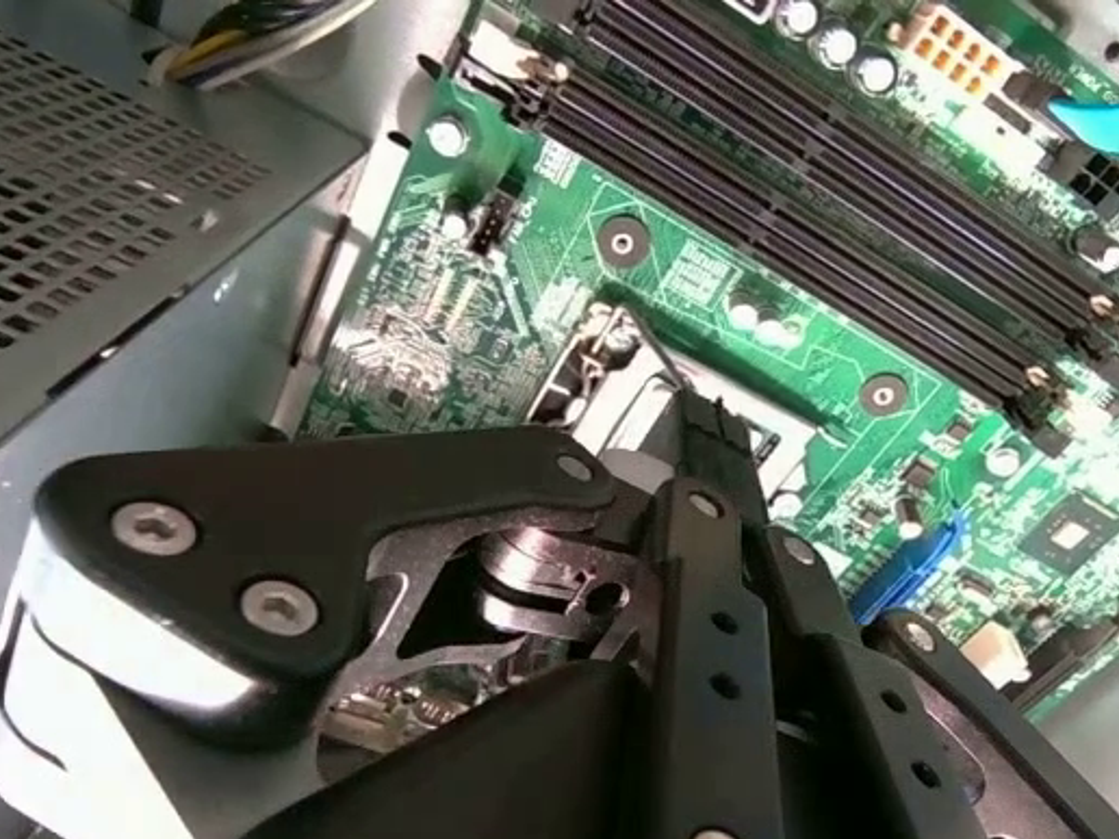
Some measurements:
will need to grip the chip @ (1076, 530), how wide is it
22 millimetres
